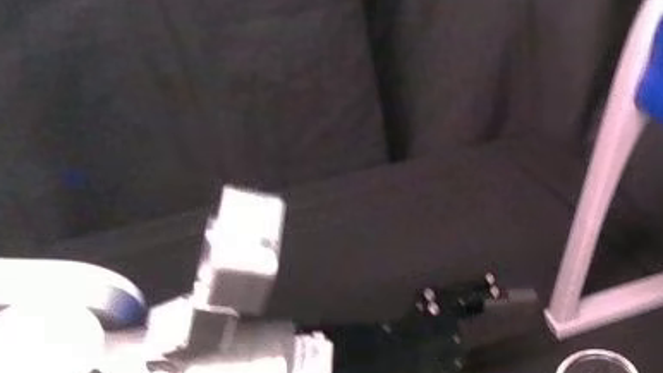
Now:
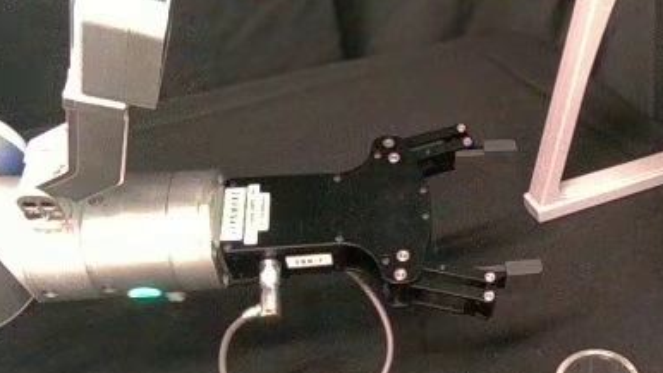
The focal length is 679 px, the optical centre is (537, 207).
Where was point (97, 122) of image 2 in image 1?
[213, 318]
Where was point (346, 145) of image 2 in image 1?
[390, 260]
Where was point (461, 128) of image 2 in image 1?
[489, 277]
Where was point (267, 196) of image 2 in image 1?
[329, 345]
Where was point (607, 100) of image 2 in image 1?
[627, 213]
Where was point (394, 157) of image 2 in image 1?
[433, 308]
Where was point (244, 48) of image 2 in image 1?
[303, 155]
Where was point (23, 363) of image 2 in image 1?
out of view
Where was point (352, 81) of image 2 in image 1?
[397, 185]
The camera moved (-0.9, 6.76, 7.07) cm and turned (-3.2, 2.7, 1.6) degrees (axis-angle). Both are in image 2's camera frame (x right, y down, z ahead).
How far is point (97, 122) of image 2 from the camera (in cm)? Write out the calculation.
Match in image 1: (213, 318)
Lens distortion: small
With the camera's turn undone = (213, 318) rotated by (3.2, -2.7, -1.6) degrees = (178, 291)
Parallax in y = 291 - 122 = 169 px
Pixels from centre = 291 - 207 = 84 px
Depth = (focal length * move down - pixels from centre * move ahead) / parallax = (679 * 6.76 - 84 * 7.07) / 169 = (4590.04 - 593.88) / 169 = 3996.16 / 169 = 23.6 cm
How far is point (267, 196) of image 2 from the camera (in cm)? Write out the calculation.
Match in image 1: (329, 345)
Lens distortion: small
With the camera's turn undone = (329, 345) rotated by (3.2, -2.7, -1.6) degrees = (299, 314)
Parallax in y = 314 - 196 = 118 px
Pixels from centre = 314 - 207 = 107 px
Depth = (focal length * move down - pixels from centre * move ahead) / parallax = (679 * 6.76 - 107 * 7.07) / 118 = (4590.04 - 756.49) / 118 = 3833.55 / 118 = 32.5 cm
